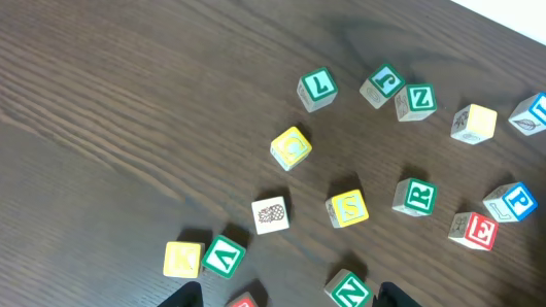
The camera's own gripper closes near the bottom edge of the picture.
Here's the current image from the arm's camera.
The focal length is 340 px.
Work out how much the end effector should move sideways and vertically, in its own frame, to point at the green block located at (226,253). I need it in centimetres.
left by 5.4 cm and down by 11.8 cm

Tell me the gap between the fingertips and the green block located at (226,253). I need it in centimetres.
21.6 cm

